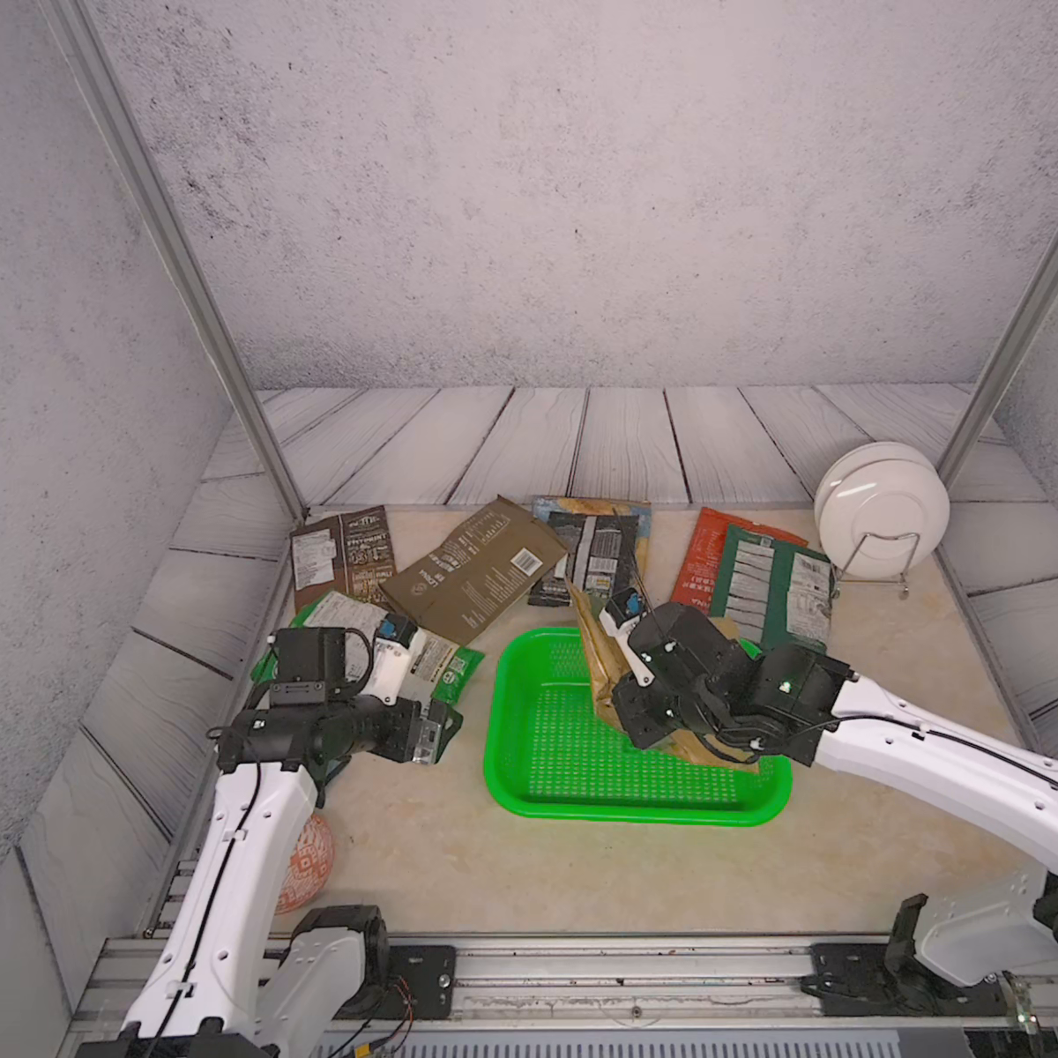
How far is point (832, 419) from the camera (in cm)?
112.5
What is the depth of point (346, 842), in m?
0.85
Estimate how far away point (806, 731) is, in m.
0.48
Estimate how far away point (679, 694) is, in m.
0.56
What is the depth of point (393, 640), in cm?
70.4
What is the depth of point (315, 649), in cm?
60.7
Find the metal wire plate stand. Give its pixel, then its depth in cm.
(905, 582), 109.3 cm
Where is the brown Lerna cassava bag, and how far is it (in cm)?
(459, 584), 108.4 cm
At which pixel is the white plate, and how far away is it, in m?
(882, 509), 1.023 m
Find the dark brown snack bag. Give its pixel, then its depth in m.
(339, 551), 1.151 m
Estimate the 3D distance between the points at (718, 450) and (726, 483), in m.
0.08
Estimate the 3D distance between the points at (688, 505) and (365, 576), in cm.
60.2
